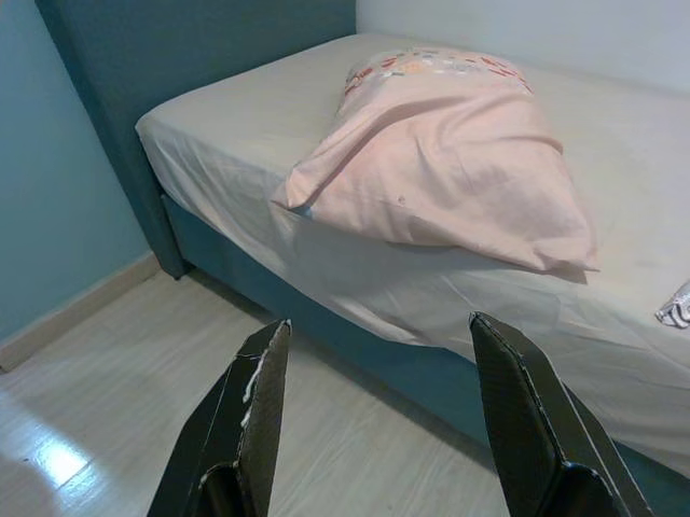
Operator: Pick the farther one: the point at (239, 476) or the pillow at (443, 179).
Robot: pillow at (443, 179)
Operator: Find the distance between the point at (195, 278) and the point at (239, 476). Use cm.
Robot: 115.1
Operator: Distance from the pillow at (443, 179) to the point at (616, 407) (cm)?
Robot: 33.2
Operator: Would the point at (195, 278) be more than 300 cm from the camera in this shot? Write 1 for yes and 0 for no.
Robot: 0
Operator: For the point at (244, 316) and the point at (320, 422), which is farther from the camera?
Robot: point at (244, 316)
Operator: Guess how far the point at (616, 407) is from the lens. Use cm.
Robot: 51.0
